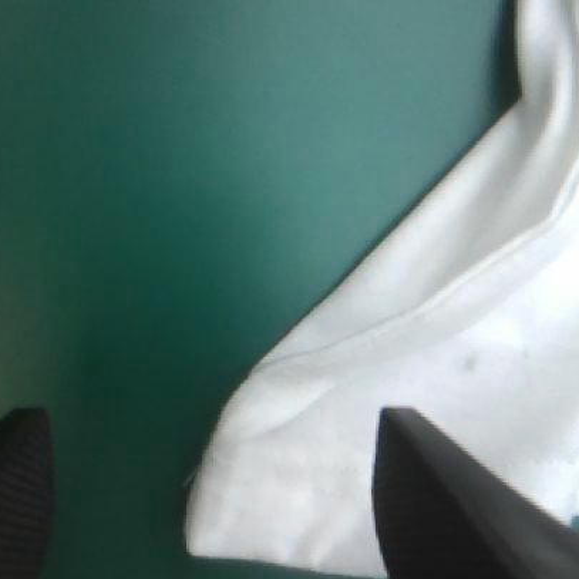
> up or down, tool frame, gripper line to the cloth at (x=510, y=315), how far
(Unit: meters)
Offset is 0.005m up.
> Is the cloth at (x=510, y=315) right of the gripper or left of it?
Right!
